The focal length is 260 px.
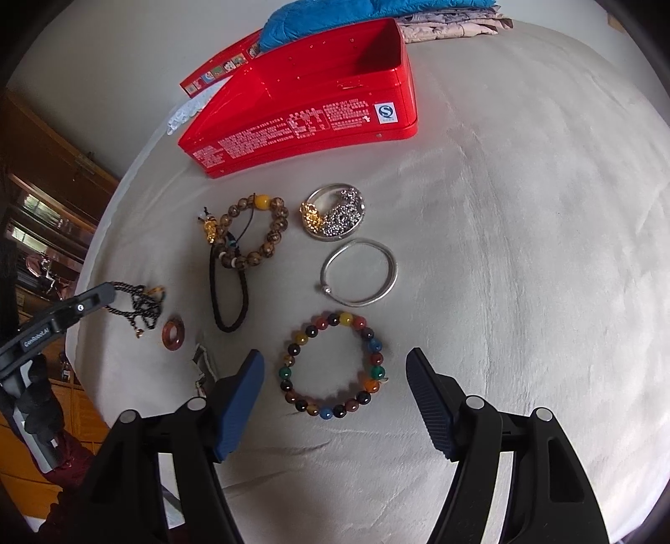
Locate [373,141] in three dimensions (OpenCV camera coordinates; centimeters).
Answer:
(3.4, -12.4, 19.6)

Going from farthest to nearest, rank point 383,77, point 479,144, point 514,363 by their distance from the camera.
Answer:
1. point 479,144
2. point 383,77
3. point 514,363

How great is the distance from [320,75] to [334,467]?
45.9cm

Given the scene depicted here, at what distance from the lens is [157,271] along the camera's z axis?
251mm

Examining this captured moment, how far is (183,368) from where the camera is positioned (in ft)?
0.613

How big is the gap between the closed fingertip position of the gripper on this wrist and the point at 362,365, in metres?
0.020

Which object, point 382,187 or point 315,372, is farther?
point 382,187

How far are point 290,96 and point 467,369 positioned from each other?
22.3 cm

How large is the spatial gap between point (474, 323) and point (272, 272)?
0.456ft

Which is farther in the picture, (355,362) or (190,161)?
(190,161)

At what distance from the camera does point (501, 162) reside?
0.148 meters

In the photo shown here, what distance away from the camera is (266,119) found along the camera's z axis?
0.183 metres

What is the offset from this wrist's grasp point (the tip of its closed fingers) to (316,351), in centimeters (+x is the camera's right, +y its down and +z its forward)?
(-1.2, 0.4, 2.3)

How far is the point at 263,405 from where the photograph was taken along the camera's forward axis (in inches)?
5.94

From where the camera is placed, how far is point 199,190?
27.4 cm

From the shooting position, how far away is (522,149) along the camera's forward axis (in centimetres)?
14.4

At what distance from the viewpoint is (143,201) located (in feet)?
1.189

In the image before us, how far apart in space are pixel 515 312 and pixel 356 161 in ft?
0.535

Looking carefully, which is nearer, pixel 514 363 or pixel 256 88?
pixel 514 363

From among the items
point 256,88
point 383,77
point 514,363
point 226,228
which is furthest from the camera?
point 256,88

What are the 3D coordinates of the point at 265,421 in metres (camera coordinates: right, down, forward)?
(-0.045, 0.089, 0.147)

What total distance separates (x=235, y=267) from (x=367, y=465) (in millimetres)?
165

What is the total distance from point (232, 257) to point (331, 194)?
9.2cm

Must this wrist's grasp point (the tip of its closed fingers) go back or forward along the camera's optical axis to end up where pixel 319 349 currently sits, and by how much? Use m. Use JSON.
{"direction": "forward", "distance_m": 0.022}

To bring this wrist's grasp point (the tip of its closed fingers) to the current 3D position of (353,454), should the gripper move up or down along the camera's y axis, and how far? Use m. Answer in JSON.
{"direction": "down", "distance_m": 0.059}

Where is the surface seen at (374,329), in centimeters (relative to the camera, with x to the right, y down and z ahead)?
(2.2, 2.5, 14.4)

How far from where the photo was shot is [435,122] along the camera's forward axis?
18.2 cm
